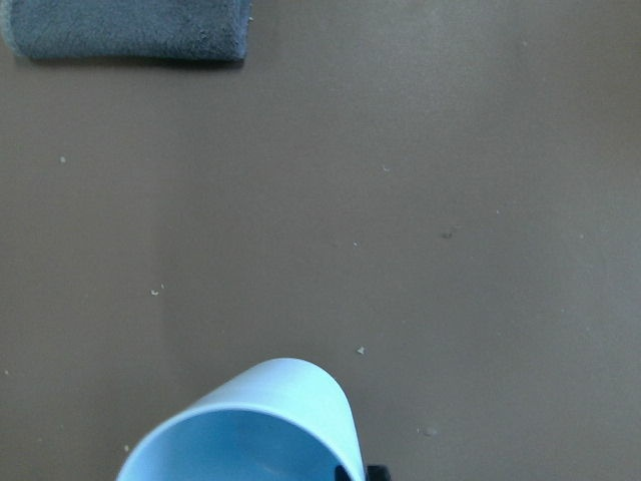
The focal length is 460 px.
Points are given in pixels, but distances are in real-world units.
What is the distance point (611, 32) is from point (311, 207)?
0.561ft

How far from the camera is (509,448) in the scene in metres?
0.219

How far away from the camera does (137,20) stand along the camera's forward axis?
0.229 meters

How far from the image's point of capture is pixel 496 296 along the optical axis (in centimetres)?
22.3

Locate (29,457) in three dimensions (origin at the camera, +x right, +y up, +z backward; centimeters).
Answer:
(-14.7, -11.0, -23.2)

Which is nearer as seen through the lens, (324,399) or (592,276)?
(324,399)

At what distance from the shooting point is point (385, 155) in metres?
0.230

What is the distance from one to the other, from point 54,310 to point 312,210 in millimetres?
141

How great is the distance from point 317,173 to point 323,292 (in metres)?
0.059

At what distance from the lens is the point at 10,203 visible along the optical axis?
240mm

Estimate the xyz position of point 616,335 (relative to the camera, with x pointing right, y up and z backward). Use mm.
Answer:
(140, -46, -219)

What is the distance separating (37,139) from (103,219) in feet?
0.184

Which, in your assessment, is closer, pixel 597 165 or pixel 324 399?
pixel 324 399

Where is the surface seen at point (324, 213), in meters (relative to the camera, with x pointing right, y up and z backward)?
(0.001, 0.012, -0.230)

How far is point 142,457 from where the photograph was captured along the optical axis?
167 millimetres

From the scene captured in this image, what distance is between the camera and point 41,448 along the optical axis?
0.232m

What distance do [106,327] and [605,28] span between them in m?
0.289

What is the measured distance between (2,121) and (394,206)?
0.209 m

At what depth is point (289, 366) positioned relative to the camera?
0.213 metres

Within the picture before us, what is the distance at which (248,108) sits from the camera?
0.773 feet
